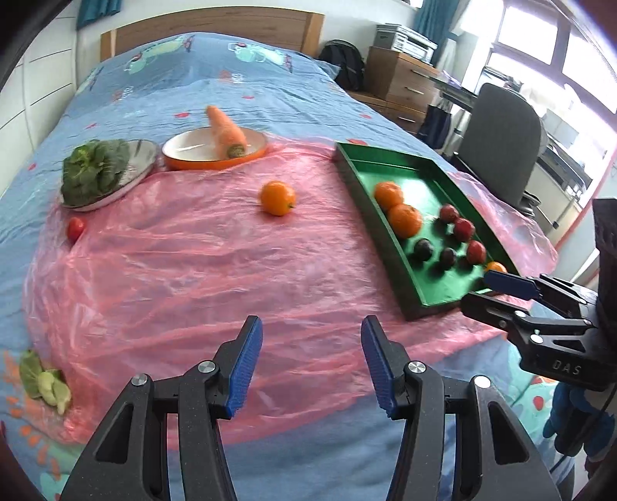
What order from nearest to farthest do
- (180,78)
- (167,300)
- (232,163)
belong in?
(167,300)
(232,163)
(180,78)

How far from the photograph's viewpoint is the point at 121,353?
0.129 m

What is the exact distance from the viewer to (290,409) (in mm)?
144

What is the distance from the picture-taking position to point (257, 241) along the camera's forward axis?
0.754 ft

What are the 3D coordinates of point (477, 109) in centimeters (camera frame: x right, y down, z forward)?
(73.3, -66.1, 68.0)

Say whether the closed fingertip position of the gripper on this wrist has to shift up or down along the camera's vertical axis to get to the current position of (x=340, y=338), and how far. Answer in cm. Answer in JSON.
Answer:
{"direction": "down", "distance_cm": 2.7}

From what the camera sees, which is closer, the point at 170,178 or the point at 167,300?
the point at 167,300

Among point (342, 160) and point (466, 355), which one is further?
point (342, 160)

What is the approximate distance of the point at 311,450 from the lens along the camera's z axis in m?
0.130

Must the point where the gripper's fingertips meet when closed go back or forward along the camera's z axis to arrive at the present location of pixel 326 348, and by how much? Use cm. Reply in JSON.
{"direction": "forward", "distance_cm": 4.5}

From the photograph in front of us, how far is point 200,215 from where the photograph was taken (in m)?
0.237

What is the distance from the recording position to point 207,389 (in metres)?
0.066

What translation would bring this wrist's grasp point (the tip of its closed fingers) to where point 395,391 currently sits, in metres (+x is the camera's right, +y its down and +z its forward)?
(0.029, 0.010, -0.062)

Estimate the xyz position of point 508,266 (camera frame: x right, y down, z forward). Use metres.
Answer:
(0.299, 0.009, 0.263)

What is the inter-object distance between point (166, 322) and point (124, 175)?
0.241m

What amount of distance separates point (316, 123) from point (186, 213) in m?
0.410

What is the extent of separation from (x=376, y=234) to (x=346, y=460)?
0.741ft

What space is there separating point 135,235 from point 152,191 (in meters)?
0.073

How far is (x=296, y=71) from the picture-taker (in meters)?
0.947

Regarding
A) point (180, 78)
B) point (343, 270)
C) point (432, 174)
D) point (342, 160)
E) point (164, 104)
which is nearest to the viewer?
point (343, 270)

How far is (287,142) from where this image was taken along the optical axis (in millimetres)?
365

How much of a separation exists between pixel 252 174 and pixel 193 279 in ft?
0.527

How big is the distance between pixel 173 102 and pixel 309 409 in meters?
0.805

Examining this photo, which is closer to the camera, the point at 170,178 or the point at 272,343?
the point at 272,343

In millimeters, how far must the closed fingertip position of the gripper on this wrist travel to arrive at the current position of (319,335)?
56

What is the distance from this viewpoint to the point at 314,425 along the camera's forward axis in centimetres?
14.1

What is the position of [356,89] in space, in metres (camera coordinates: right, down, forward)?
(0.334, -1.225, 1.355)
